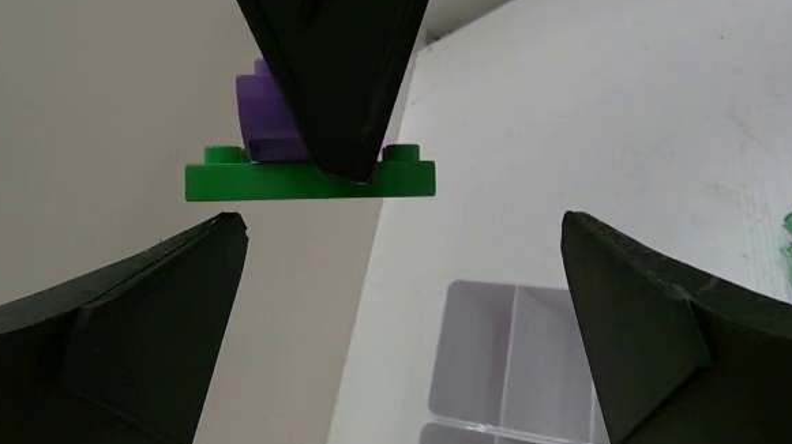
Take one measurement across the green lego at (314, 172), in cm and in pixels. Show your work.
Real span ≈ 6.4 cm
Endpoints: (185, 174), (435, 171)
Apparent span = sqrt((435 - 185)^2 + (174 - 171)^2) = 250 px
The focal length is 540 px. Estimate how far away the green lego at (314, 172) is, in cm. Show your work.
Distance from the camera = focal length * real span / apparent span = 540 * 6.4 / 250 = 13.8 cm
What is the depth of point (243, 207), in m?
0.60
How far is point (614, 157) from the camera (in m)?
0.50
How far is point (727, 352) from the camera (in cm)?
7.0
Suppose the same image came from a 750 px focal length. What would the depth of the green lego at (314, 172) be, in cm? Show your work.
Distance from the camera = focal length * real span / apparent span = 750 * 6.4 / 250 = 19.2 cm
